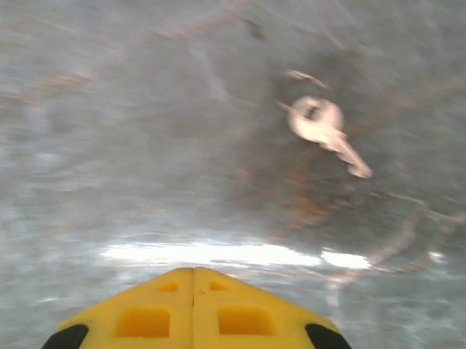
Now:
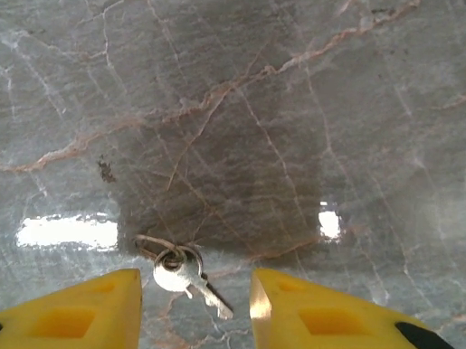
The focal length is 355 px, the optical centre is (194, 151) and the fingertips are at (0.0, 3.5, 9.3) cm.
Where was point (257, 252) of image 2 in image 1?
[397, 103]
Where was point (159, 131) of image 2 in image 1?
out of view
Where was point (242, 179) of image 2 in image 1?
[384, 26]
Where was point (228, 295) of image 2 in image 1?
[365, 153]
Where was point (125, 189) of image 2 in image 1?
[271, 44]
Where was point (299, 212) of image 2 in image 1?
[442, 58]
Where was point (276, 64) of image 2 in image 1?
out of view
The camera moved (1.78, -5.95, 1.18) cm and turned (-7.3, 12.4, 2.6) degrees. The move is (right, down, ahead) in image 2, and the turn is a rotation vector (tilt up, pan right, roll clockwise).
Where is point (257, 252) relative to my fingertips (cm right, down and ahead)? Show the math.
Same point in image 1: (397, 103)
Lens distortion: small
Without the rotation = (397, 103) rotated by (7.3, -12.4, -2.6) degrees = (306, 55)
Shift in y = 55 − 252 = -197 px
Pixels from centre = 55 − 151 = -96 px
Depth = (focal length × move down − pixels from centre × move ahead) ÷ shift = (355 × (-5.95) − (-96) × 1.18) ÷ (-197) = (-2112.25 − (-113.28)) ÷ (-197) = -1998.97 ÷ (-197) = 10.1 cm
Right of the camera = (x − centre x) × depth ÷ focal length = (257 − 194) × 10.1 ÷ 355 = 1.8 cm
Down from the camera = (y − centre y) × depth ÷ focal length = (252 − 151) × 10.1 ÷ 355 = 2.9 cm
From the fingertips = (right, down, depth) − fingertips = (1.8, 2.9, 10.1) − (0.0, 3.5, 9.3) = (1.8, -0.6, 0.8) cm
Would the fingertips close on that exact spot? maybe
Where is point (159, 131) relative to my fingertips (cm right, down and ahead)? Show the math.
Same point in image 1: out of view, so can't triangulate
Depth by eye ≈ 9.3 cm
Right of the camera = (x − centre x) × depth ÷ focal length = (159 − 194) × 9.3 ÷ 355 = -0.9 cm
Down from the camera = (y − centre y) × depth ÷ focal length = (131 − 151) × 9.3 ÷ 355 = -0.5 cm
From the fingertips = (right, down, depth) − fingertips = (-0.9, -0.5, 9.3) − (0.0, 3.5, 9.3) = (-0.9, -4.0, 0.0) cm
Would the fingertips close on that exact spot? no
